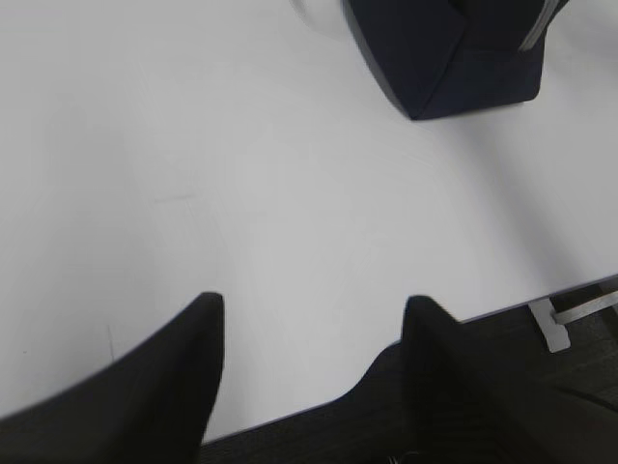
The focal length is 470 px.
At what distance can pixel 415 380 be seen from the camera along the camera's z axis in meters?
0.108

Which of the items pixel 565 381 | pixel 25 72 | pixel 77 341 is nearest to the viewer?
pixel 77 341

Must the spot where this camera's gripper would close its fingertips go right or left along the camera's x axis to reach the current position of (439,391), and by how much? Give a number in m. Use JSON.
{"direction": "right", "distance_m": 0.023}

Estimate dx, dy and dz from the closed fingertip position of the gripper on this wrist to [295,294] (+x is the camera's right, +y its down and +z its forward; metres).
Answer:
(-0.012, 0.026, 0.228)

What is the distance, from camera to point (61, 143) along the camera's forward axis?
390 mm

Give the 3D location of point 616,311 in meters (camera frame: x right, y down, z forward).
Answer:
(0.785, 0.244, 1.225)

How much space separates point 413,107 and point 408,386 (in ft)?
1.222

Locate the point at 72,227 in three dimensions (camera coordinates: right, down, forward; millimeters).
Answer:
(-175, 8, 354)

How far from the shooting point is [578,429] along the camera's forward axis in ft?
0.213

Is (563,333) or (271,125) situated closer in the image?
(271,125)

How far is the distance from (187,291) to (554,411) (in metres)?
0.297

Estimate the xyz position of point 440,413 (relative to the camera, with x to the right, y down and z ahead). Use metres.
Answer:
(0.025, 0.038, 0.093)

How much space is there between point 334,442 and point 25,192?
2.507 feet

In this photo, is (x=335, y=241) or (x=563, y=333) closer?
(x=335, y=241)

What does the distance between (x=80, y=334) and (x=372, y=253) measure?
0.214m

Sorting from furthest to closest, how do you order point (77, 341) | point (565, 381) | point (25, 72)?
point (565, 381) → point (25, 72) → point (77, 341)

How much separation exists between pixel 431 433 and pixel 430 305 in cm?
2.7

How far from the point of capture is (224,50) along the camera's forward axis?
1.533 ft

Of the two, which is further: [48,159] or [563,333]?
[563,333]

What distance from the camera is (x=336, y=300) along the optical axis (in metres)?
0.350

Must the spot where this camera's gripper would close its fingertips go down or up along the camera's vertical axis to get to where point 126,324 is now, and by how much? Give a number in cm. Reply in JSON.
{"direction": "down", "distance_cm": 4.1}

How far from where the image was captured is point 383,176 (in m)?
0.411

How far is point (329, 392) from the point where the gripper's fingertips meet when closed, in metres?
0.215

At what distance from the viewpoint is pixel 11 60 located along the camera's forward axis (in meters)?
0.428

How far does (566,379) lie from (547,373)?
1.83 inches

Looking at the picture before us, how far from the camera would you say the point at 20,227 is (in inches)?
13.73

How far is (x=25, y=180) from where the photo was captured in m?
0.369
